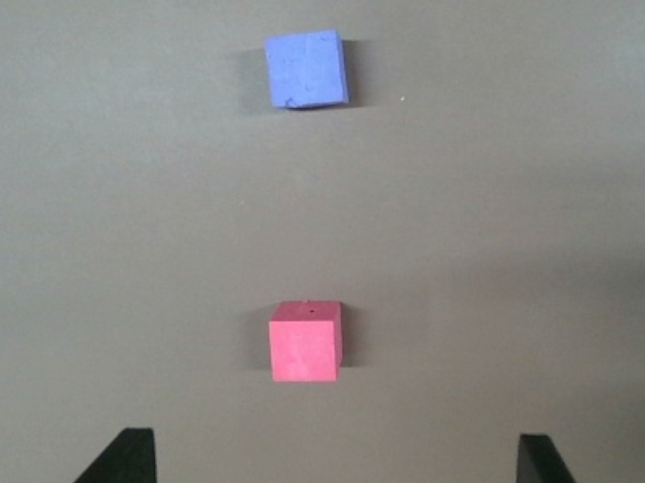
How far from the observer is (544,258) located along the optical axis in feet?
1.909

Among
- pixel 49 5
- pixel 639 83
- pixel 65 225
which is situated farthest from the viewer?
pixel 65 225

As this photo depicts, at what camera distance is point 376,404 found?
632 millimetres

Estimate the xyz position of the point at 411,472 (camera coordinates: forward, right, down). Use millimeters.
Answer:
(643, 94, 244)

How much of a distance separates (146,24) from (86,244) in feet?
0.733

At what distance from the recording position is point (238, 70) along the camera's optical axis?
582 mm

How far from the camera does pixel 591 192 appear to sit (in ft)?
1.850

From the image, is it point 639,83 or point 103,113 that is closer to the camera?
point 639,83

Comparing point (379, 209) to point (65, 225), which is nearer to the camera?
point (379, 209)

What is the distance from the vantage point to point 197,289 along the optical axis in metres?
0.630

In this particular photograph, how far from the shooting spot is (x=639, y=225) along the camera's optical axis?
22.22 inches

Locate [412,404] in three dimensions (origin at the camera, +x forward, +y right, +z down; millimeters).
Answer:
(627, 94, 168)

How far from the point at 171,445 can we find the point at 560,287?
437 millimetres

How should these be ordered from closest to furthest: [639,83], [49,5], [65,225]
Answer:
[639,83] → [49,5] → [65,225]

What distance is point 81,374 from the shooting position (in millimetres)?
664

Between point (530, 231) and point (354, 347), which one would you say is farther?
point (354, 347)

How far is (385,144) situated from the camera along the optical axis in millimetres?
579

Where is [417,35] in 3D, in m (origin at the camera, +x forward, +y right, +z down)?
(0.556, 0.088, -0.189)

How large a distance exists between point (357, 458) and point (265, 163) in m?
0.320

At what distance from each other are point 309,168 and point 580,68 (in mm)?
269

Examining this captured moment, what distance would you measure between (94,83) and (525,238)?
17.26 inches

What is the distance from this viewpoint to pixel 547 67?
1.794ft

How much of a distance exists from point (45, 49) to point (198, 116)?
157 millimetres
